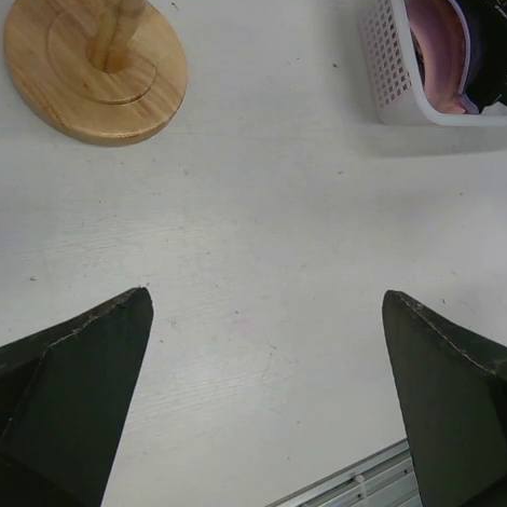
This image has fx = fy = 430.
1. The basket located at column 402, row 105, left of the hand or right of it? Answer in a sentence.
Pretty sure it's right.
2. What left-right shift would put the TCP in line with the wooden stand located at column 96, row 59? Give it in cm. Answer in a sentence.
I'd say 15.6 centimetres left.
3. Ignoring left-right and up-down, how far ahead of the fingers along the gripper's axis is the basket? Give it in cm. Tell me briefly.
Estimated 38.2 centimetres.
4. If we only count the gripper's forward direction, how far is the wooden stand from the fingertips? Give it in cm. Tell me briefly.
27.6 centimetres more.
